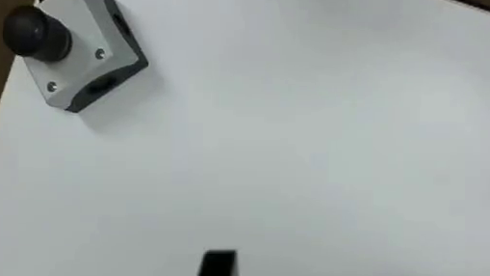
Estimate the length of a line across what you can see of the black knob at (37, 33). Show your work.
Actual size ≈ 5.0 cm
Edges: (3, 25), (70, 41)
Size in pixels = √((70 − 3)² + (41 − 25)²) = 69 px
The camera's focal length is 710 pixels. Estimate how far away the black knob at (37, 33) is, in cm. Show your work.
Depth = focal length × actual size ÷ size in pixels = 710 × 5.0 ÷ 69 = 51.4 cm
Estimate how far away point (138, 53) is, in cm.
59.3
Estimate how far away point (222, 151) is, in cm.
59.1
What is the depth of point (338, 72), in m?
0.57
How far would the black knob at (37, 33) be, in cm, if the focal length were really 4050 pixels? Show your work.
Depth = focal length × actual size ÷ size in pixels = 4050 × 5.0 ÷ 69 = 293.5 cm
